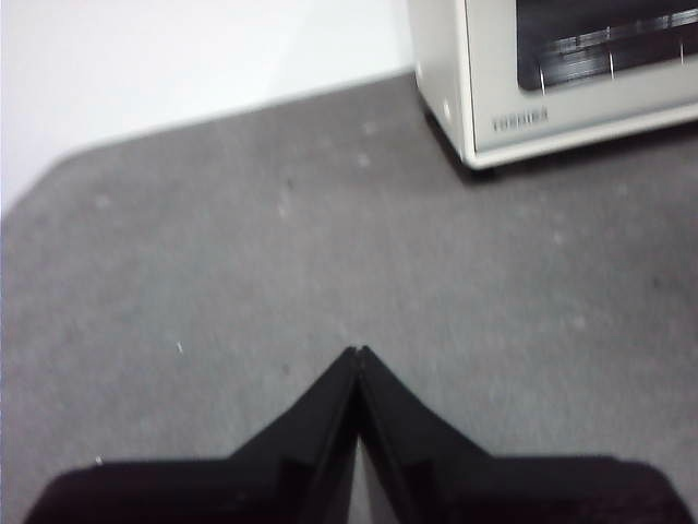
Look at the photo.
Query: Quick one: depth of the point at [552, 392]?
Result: Depth: 23.8 cm.
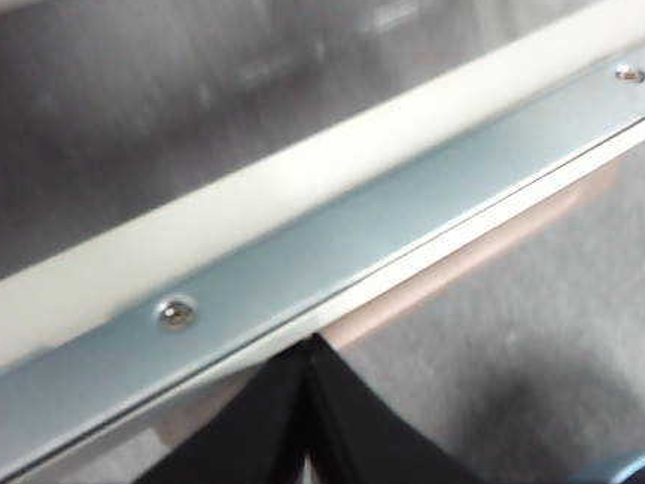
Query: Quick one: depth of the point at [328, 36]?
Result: Depth: 19.9 cm.
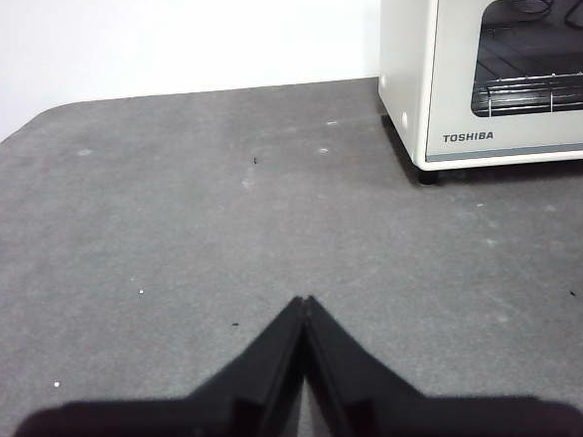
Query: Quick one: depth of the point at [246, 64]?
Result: Depth: 67.4 cm.
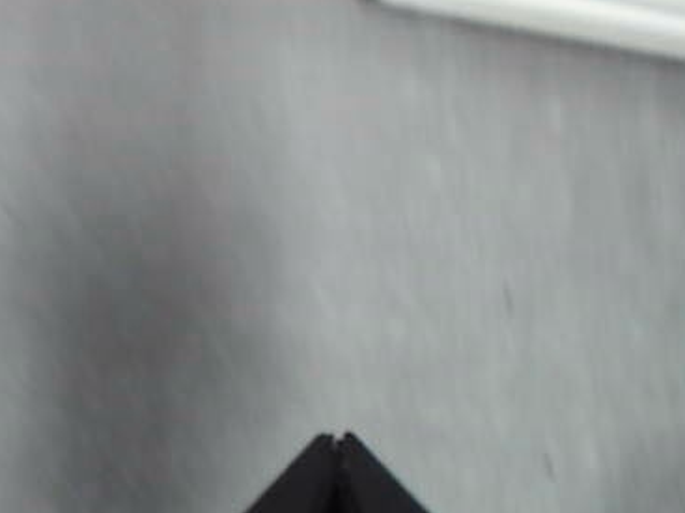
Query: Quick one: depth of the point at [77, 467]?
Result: Depth: 28.8 cm.
